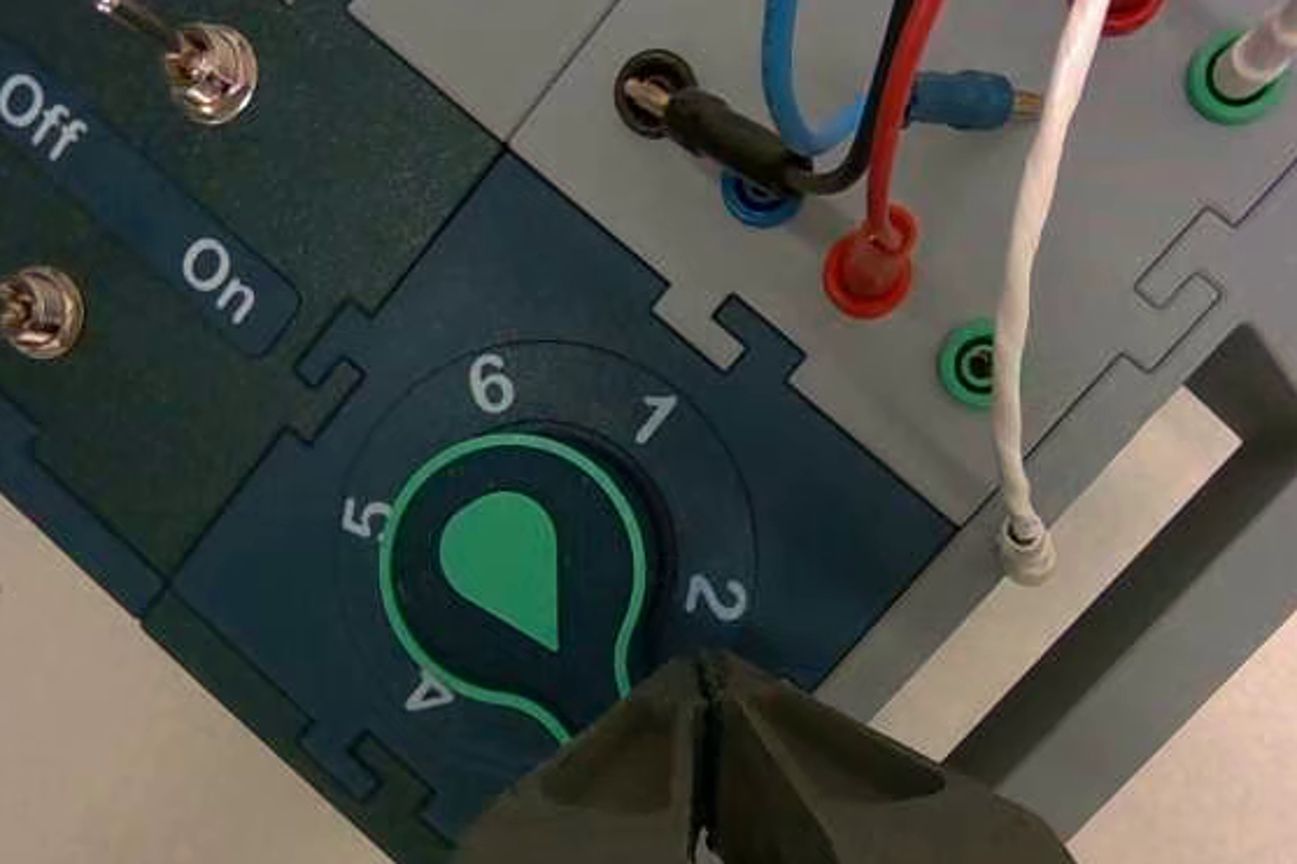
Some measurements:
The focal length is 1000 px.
From this photo, how wide is the knob (centimetres)? -> Close to 4 cm.
What is the direct line distance between the grey handle seen at (1293, 455) and the knob seen at (513, 571) (centimetres)? -> It comes to 12 cm.
